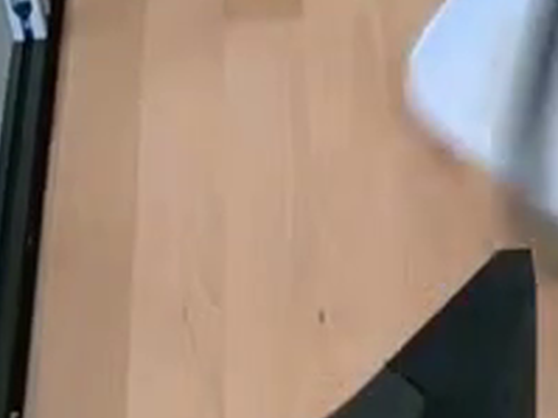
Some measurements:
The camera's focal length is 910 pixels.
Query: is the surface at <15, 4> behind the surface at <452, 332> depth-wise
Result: Yes
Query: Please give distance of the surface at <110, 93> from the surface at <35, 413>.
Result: About 18.4 cm
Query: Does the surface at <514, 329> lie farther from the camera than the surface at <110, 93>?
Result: No
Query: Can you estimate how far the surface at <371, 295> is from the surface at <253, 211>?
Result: About 8.2 cm
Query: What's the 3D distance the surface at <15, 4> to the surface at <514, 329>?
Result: About 53.6 cm
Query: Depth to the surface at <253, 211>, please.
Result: About 50.9 cm
